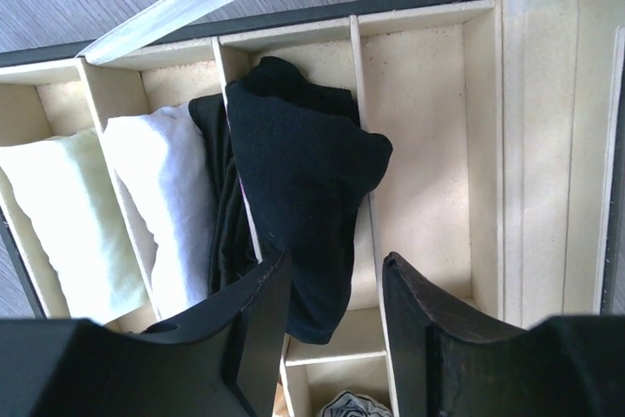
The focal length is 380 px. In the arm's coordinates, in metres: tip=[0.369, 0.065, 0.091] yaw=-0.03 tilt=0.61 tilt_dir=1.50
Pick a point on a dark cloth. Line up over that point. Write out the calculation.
Dark cloth: at (312, 161)
Spot straight below the gripper: (334, 258)
Gap right in the image: about -0.008 m
Gap up in the image: about 0.039 m
Image right, in the arm's axes = (cos(yaw), sin(yaw)) = (cos(-0.03), sin(-0.03)) = (1.000, -0.030)
Image up, in the arm's axes = (-sin(yaw), cos(yaw)) = (0.030, 1.000)
Move = gap right * image right + gap up * image up = -0.008 * (1.000, -0.030) + 0.039 * (0.030, 1.000) = (-0.007, 0.039) m
New position = tip + move = (0.369, 0.065) + (-0.007, 0.039) = (0.362, 0.104) m
Length of the move = sqrt((-0.007)^2 + 0.039^2) = 0.040 m
Lined up before the move (within 0.02 m)? 0.040 >= 0.02, so no
